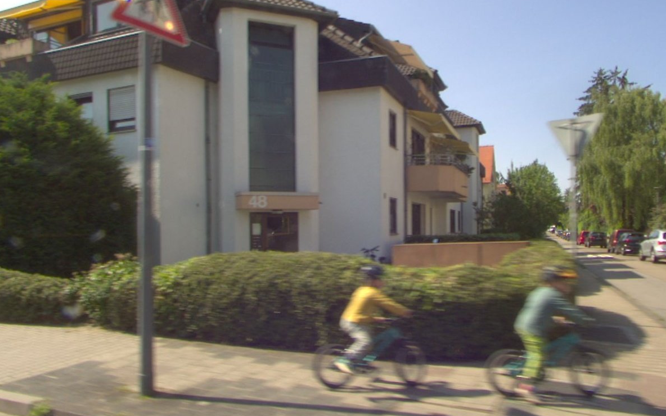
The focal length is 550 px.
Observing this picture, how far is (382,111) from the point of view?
57.2 ft

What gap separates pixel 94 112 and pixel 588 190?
145ft

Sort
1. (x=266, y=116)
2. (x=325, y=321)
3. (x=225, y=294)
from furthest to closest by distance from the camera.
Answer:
(x=266, y=116), (x=225, y=294), (x=325, y=321)

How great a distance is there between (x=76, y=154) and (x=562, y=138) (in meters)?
9.67

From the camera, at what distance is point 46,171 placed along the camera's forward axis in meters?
11.3

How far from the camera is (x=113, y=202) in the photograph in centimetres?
1238

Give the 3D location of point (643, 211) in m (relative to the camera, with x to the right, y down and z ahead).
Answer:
(26.74, 0.25, 46.69)

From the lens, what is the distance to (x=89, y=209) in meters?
11.8

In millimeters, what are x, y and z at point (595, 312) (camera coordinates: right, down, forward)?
(4546, 1745, 9331)

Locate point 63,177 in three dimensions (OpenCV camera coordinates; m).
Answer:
(-5.45, -0.58, 11.41)

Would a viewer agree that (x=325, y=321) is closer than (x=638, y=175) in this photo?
Yes

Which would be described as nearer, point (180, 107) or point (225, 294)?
point (225, 294)

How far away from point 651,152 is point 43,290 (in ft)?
160

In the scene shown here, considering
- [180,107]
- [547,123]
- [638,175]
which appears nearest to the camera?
[547,123]

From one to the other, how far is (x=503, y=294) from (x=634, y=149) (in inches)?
1765

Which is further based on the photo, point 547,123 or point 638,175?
point 638,175

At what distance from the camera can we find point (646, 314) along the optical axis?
932 cm

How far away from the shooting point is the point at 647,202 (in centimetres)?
4509

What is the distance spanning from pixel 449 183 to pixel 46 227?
13.3m

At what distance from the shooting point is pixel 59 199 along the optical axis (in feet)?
37.2

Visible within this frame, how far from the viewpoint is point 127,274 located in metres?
8.73

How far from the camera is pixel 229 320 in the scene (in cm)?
686

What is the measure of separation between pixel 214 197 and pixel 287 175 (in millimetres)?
2274
